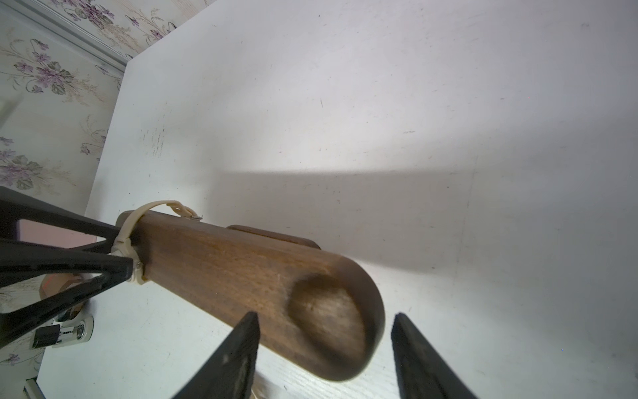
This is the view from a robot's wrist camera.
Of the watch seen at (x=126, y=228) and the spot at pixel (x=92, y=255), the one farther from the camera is the watch seen at (x=126, y=228).
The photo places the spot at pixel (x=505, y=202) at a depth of 14.2 cm.
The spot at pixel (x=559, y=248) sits 12.6 cm from the camera.
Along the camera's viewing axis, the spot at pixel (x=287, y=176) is 23.5 cm out.
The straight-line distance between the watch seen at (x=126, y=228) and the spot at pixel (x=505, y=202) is 27.5 cm.
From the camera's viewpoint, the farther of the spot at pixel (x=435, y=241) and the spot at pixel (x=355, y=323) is the spot at pixel (x=435, y=241).
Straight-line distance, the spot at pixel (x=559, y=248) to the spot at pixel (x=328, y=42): 25.5 cm.
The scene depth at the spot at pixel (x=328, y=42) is 24.6 cm.
